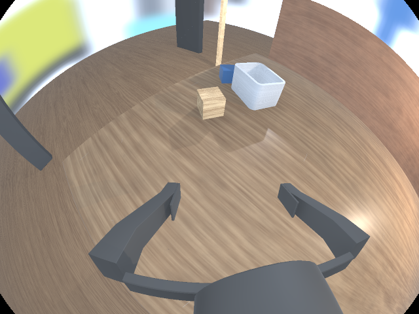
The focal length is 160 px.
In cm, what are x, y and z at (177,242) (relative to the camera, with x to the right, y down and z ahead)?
(-4.5, 12.0, 19.3)

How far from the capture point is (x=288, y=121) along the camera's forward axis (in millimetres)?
330

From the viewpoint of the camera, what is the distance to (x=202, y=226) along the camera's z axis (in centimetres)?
20.7

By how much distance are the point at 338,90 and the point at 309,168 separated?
0.608 m

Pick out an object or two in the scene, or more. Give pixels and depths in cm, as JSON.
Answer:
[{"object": "bin", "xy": [255, 90], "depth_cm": 29.8}, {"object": "block", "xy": [210, 103], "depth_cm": 28.3}, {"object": "cube", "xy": [227, 73], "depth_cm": 36.8}]

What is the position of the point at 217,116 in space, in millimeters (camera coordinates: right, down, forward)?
(17, -85, 321)

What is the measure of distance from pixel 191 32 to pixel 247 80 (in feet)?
7.925

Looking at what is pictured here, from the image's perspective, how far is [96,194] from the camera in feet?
0.713

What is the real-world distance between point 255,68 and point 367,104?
631 mm

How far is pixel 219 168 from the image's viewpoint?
259 mm

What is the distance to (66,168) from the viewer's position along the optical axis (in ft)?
0.772

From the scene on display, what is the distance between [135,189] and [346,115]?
65.4 centimetres

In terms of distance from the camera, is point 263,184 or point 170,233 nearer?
point 170,233

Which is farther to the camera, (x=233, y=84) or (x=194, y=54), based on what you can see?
(x=194, y=54)

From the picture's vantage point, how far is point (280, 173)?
25.8 cm

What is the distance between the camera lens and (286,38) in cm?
54.7

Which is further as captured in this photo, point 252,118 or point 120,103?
point 120,103

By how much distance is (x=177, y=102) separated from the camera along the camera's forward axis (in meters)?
0.343
